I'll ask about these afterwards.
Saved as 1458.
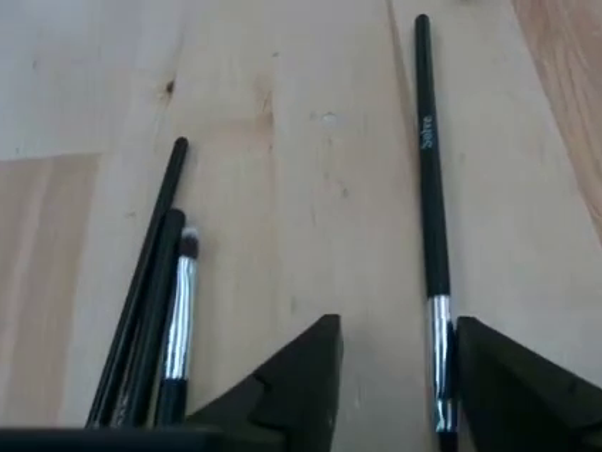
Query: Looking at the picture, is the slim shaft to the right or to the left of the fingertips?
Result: left
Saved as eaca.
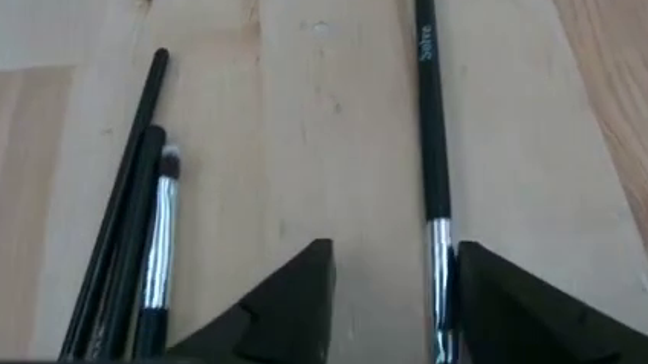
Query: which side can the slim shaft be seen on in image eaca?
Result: left
